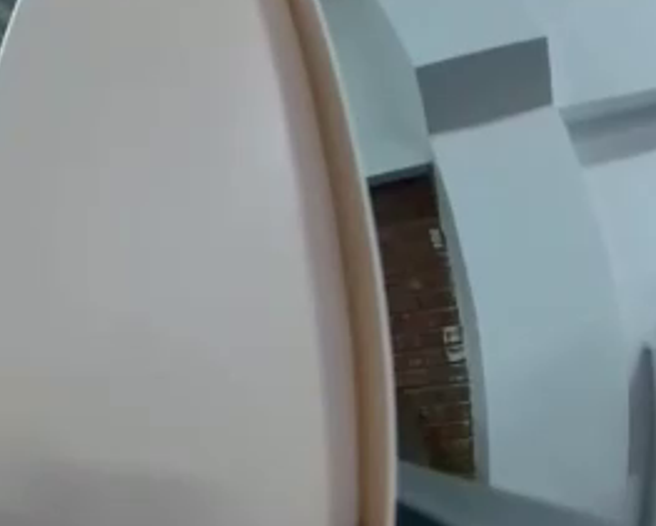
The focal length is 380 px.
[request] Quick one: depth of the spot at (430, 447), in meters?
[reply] Approx. 1.268 m
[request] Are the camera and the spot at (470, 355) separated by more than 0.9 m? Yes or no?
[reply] Yes
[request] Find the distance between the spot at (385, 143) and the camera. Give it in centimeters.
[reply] Approx. 129.9 cm
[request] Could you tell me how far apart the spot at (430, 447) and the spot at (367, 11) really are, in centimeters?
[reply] Approx. 149.6 cm
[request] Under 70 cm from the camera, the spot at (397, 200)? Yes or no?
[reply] No
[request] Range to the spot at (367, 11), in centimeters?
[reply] Approx. 130.8 cm
